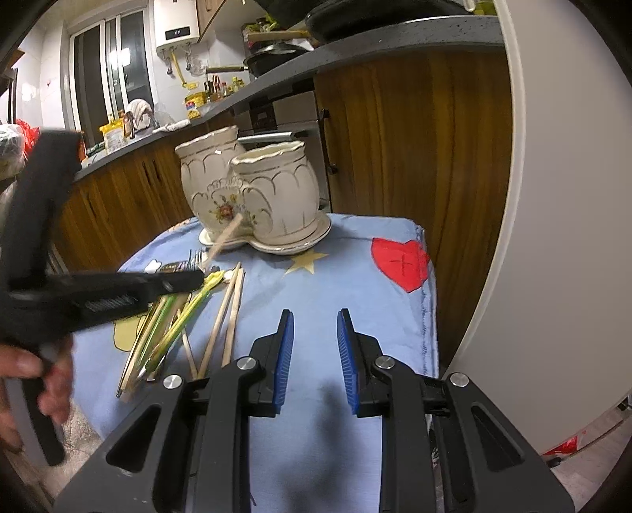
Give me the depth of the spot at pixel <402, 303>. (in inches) 7.6 inches
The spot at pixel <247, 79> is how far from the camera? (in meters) 1.408 meters
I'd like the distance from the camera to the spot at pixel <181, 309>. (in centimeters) 22.6 centimeters
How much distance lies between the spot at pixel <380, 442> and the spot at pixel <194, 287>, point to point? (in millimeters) 164 millimeters
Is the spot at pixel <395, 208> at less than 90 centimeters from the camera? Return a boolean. True
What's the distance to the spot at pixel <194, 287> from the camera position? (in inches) 6.6 inches
